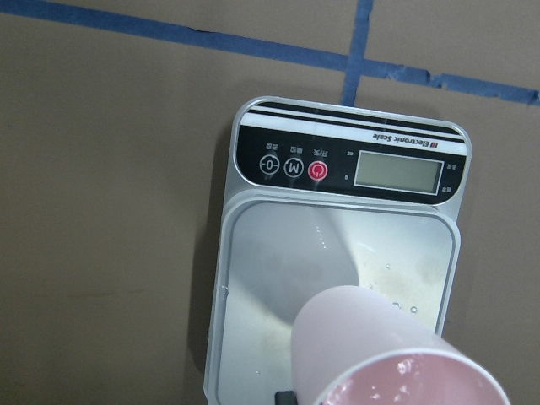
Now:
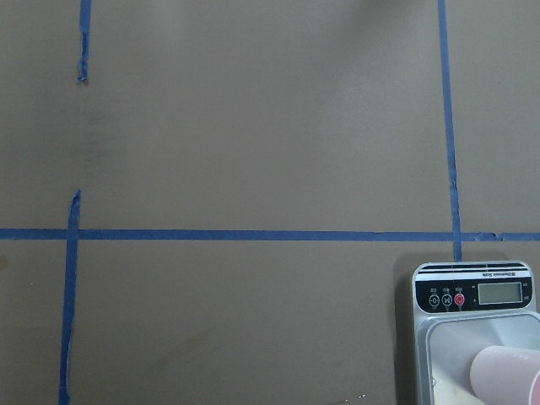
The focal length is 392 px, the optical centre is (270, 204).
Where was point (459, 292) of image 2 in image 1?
[320, 158]
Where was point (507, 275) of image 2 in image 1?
[421, 145]
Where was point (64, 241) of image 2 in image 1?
out of view
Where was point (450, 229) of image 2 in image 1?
[345, 50]
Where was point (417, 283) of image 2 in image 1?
[243, 128]
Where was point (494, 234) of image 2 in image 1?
[427, 74]
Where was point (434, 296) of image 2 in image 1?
[272, 158]
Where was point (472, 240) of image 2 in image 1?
[384, 76]
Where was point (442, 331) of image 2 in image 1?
[264, 215]
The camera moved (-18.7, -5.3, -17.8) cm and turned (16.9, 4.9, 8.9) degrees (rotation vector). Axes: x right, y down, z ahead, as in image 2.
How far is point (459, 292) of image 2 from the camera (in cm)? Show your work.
Same point in image 1: (320, 158)
Lens distortion: small
Corrected for the turn = (320, 158) rotated by (-16.9, -4.9, -8.9) degrees = (288, 269)
Shift in x = 288 − 459 = -171 px
Pixels from centre = 288 − 270 = 18 px
Depth = (focal length × move right − pixels from centre × move ahead) ÷ shift = (392 × (-18.7) − 18 × (-17.8)) ÷ (-171) = (-7330.4 − (-320.4)) ÷ (-171) = -7010 ÷ (-171) = 41.0 cm
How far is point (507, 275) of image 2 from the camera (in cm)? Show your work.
Same point in image 1: (421, 145)
Lens distortion: small
Corrected for the turn = (421, 145) rotated by (-16.9, -4.9, -8.9) degrees = (381, 242)
Shift in x = 381 − 507 = -126 px
Pixels from centre = 381 − 270 = 111 px
Depth = (focal length × move right − pixels from centre × move ahead) ÷ shift = (392 × (-18.7) − 111 × (-17.8)) ÷ (-126) = (-7330.4 − (-1975.8)) ÷ (-126) = -5354.6 ÷ (-126) = 42.5 cm
